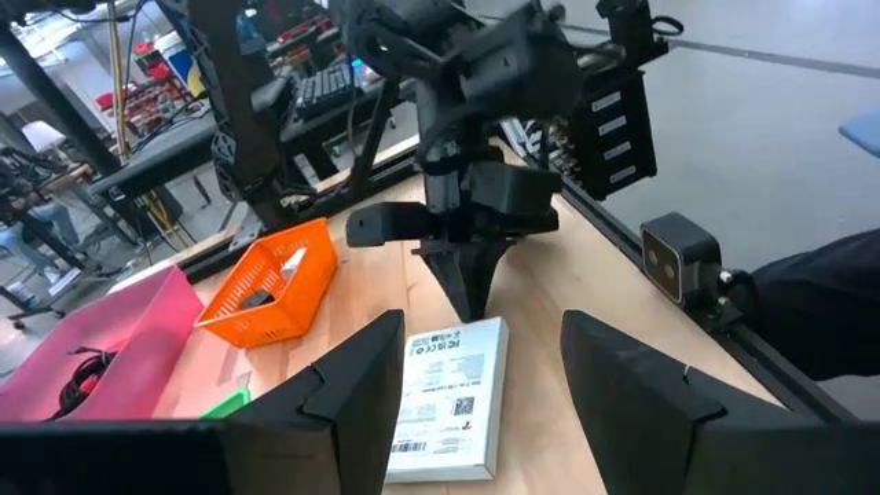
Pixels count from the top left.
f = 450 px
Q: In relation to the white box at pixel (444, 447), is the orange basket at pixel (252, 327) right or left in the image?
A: left
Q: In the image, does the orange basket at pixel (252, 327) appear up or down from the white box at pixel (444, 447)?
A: up
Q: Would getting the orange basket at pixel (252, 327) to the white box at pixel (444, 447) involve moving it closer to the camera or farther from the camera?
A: closer
